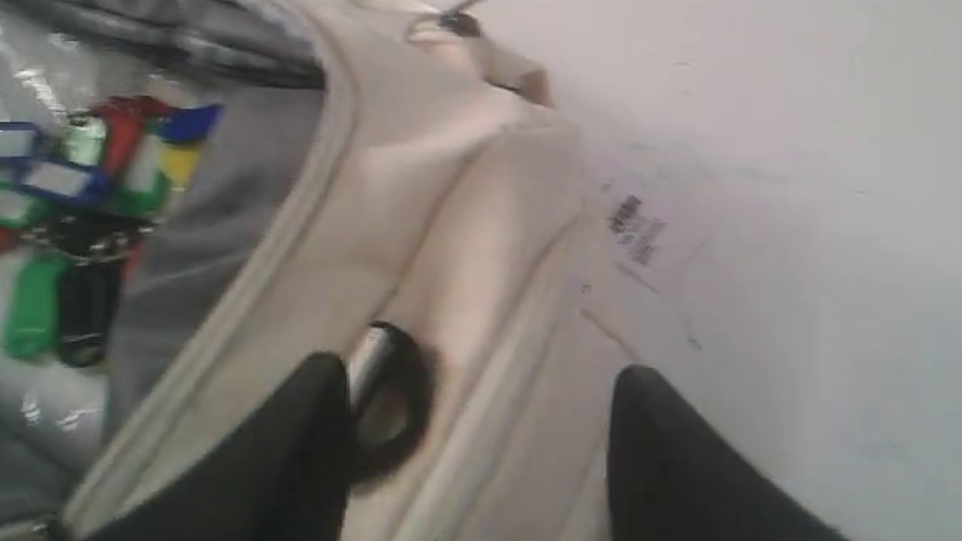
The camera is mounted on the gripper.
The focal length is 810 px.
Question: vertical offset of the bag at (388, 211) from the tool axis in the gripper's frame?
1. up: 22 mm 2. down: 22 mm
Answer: 2

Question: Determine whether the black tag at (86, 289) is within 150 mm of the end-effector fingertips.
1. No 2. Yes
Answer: 1

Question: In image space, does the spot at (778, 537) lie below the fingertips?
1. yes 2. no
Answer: 1

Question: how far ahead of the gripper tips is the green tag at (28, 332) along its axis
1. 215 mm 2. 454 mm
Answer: 1

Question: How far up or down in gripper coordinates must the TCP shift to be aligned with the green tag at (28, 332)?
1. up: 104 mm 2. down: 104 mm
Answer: 2

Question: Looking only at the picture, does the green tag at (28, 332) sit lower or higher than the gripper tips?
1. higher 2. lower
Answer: 1

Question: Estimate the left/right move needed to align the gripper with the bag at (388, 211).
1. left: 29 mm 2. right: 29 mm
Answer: 1

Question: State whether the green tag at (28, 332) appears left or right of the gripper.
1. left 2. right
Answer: 1

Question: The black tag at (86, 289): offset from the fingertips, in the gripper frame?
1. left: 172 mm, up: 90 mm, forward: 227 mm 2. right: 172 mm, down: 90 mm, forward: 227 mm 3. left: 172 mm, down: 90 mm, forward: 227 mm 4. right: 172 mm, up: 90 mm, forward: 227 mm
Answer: 3

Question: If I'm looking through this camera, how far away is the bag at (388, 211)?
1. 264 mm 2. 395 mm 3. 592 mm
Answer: 1

